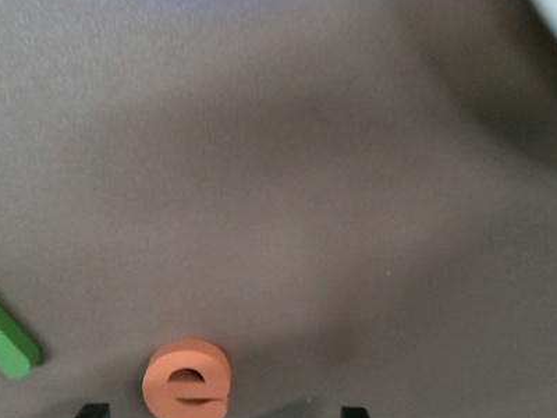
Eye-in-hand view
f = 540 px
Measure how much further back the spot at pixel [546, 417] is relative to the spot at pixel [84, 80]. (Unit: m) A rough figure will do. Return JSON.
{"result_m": 0.03}
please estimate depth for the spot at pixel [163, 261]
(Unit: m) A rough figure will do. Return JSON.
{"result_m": 0.15}
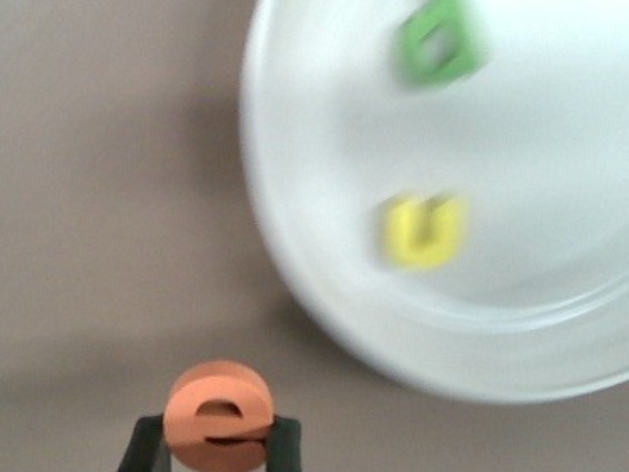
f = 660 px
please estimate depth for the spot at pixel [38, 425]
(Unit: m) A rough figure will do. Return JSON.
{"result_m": 0.23}
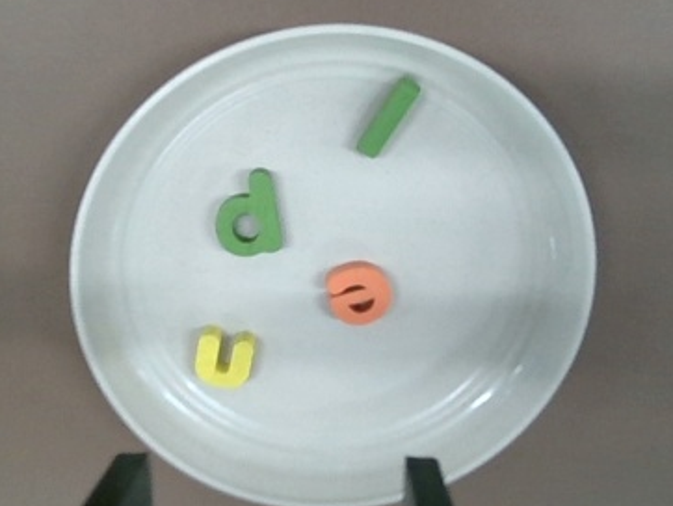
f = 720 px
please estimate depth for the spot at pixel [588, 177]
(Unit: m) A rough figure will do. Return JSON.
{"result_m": 0.29}
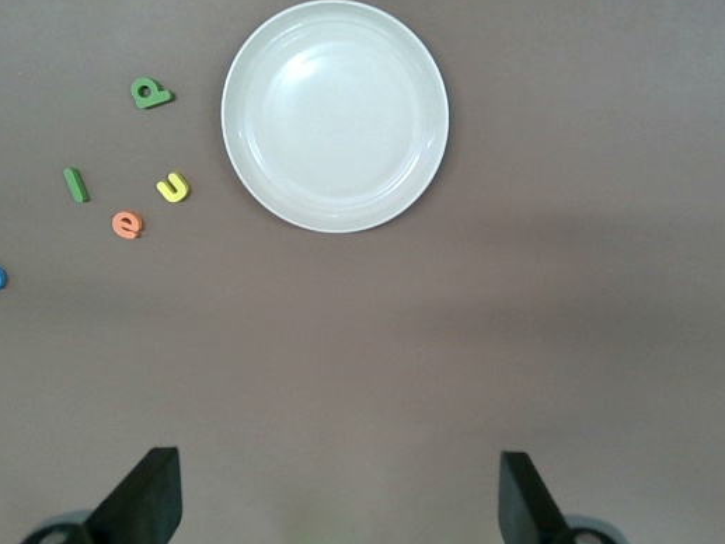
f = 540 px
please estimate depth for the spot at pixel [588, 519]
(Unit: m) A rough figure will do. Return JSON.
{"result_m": 0.64}
